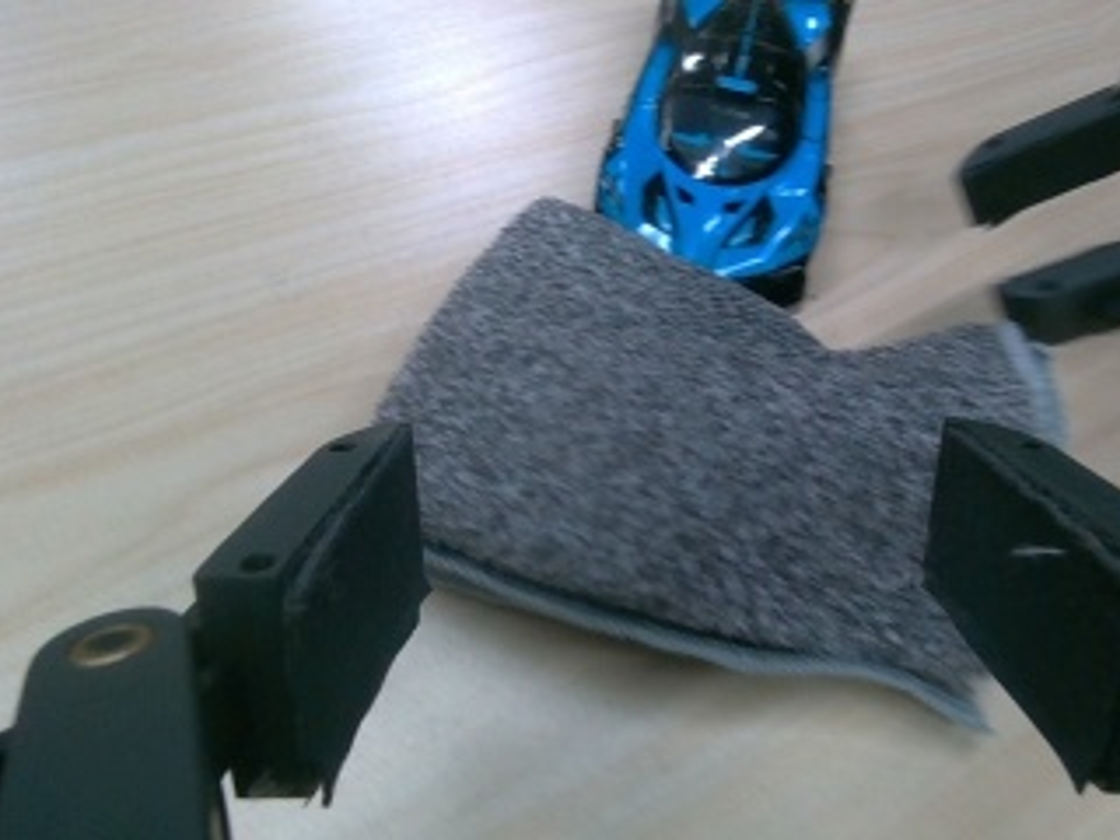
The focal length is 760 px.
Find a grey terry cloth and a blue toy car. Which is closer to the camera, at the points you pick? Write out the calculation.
Grey terry cloth: at (677, 460), depth ≈ 17.8 cm
Blue toy car: at (712, 183), depth ≈ 21.9 cm
Compare the depths: 17.8 < 21.9
Closer: grey terry cloth
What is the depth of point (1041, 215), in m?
0.260
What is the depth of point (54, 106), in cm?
24.5
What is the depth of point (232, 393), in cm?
19.3
